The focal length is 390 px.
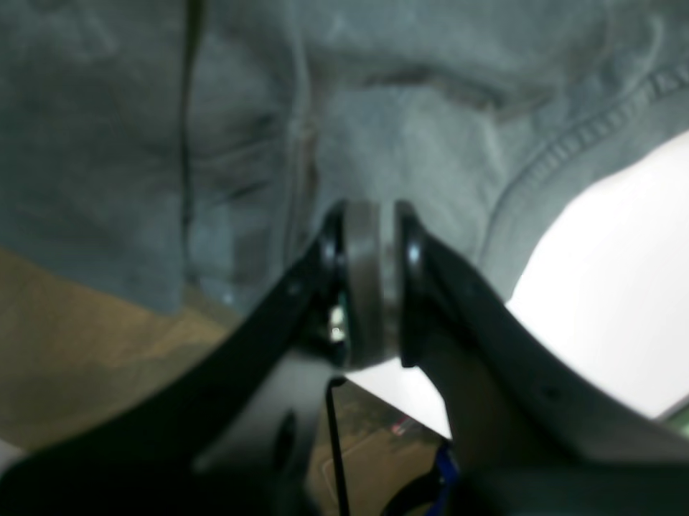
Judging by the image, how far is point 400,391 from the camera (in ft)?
0.590

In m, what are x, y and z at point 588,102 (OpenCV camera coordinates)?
(0.078, -0.050, 0.118)

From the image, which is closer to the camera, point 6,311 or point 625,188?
point 625,188

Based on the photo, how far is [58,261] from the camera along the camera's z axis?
11.9cm

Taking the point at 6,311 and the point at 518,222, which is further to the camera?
the point at 6,311

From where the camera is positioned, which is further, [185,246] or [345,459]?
[345,459]

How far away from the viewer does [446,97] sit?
0.114m

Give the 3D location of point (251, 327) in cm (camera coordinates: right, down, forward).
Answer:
(-1.7, 1.3, 7.4)

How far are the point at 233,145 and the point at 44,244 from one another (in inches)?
2.33

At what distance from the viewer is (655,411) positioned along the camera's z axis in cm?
22.1

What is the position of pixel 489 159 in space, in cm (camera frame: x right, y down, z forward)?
(4.6, -3.1, 12.1)

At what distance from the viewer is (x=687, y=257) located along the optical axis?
16.9 centimetres

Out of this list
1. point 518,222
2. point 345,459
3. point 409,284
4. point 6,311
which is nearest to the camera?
point 409,284

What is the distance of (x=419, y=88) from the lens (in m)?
0.112

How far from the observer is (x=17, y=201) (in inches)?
4.47

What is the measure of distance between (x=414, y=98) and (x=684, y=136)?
0.116 meters

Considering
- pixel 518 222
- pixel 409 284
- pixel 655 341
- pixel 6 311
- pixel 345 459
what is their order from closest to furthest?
pixel 409 284
pixel 518 222
pixel 655 341
pixel 6 311
pixel 345 459

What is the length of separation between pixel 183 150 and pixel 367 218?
0.056 metres

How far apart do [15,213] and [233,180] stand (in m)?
0.057

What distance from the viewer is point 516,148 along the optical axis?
0.399 feet

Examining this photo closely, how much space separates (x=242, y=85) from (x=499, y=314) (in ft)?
0.286

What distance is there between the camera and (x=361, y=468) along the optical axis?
3.965 feet

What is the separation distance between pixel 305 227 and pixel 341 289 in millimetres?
33
